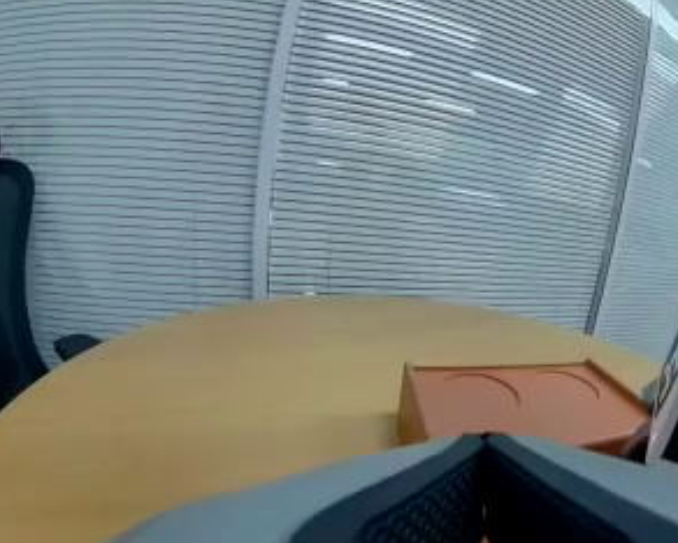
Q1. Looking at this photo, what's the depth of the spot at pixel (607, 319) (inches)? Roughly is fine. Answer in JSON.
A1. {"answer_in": 40}

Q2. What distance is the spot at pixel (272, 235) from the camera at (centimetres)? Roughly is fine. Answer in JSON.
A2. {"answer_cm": 91}

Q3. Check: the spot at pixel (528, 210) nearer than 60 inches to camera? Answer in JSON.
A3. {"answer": true}

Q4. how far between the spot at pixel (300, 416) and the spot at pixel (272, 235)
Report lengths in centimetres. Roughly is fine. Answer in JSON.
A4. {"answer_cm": 57}

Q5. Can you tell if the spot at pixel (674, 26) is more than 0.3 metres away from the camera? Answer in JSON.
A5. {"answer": true}

